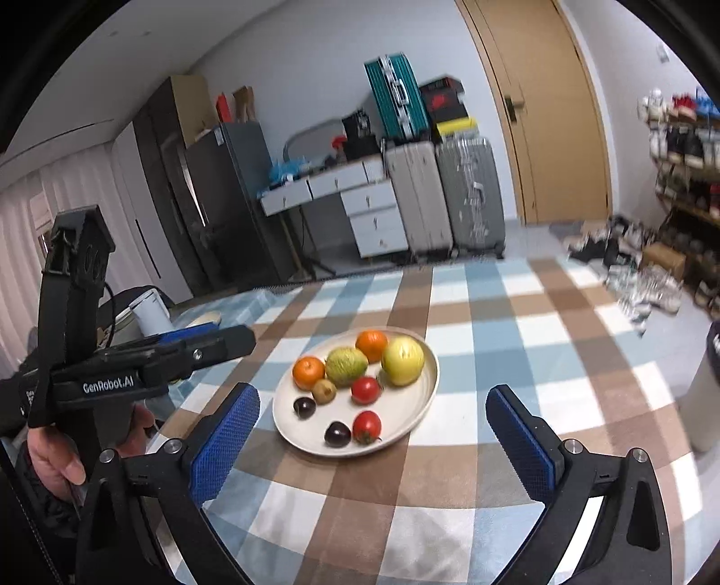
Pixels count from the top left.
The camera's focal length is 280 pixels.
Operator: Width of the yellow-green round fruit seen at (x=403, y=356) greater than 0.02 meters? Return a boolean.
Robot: true
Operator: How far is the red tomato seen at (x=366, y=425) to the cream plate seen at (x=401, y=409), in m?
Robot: 0.050
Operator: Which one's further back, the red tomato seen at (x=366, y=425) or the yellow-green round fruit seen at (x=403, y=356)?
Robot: yellow-green round fruit
